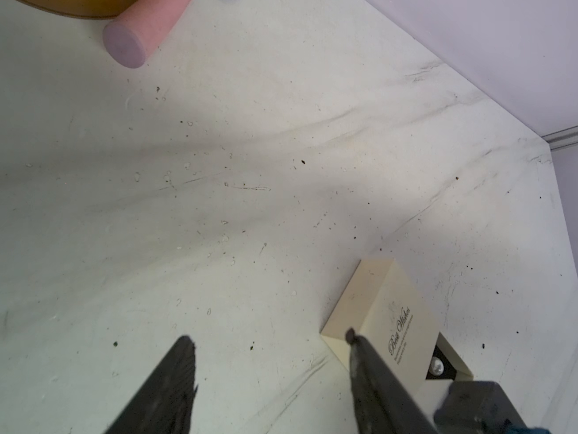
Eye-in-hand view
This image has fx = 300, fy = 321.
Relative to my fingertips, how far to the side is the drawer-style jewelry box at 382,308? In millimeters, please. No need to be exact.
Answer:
82 mm to the right
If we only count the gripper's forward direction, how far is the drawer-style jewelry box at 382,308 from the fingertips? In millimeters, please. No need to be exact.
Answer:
102 mm
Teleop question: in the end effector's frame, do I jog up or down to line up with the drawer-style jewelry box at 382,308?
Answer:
down
